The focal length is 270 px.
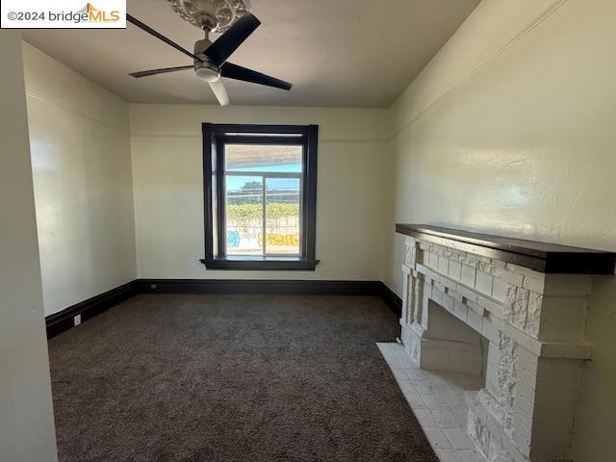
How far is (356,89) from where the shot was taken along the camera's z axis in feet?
10.2

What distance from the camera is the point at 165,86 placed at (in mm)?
3062

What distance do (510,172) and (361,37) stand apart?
1539mm

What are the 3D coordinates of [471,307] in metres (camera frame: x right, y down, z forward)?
(0.99, 0.47, 1.62)

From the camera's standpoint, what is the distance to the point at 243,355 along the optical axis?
2332 mm

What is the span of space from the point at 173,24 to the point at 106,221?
2.40 m

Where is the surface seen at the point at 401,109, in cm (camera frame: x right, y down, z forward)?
(113, -147, 321)

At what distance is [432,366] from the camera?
219 centimetres

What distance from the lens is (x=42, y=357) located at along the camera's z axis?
78 cm

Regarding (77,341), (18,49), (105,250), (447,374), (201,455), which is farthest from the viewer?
(105,250)

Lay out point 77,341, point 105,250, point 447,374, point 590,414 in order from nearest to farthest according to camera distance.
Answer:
point 590,414, point 447,374, point 77,341, point 105,250

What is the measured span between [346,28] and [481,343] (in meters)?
2.69

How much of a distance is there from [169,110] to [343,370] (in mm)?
3838

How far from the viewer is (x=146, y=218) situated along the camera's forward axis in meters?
3.80

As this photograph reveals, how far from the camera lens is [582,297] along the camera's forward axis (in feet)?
3.55

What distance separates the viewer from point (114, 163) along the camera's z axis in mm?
3379

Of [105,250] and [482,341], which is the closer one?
[482,341]

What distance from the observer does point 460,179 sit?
2.00 metres

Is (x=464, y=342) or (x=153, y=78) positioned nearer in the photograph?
(x=464, y=342)

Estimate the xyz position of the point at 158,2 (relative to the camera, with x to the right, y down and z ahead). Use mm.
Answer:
(-994, -1518, 1773)

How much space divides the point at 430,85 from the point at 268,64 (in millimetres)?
1553

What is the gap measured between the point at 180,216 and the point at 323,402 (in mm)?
3099

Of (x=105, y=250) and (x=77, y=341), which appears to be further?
(x=105, y=250)
